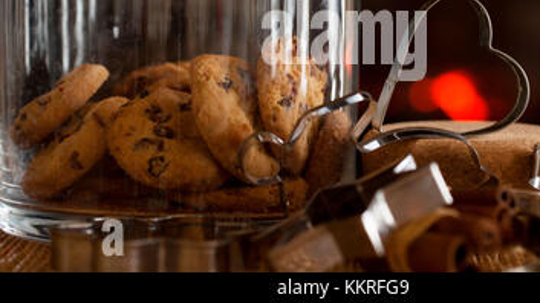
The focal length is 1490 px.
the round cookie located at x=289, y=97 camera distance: 0.626 m.
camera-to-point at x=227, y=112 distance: 0.604 m.
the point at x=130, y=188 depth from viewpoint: 0.605 m.
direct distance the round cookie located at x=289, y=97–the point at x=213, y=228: 0.067 m.
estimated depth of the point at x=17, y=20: 0.653 m.
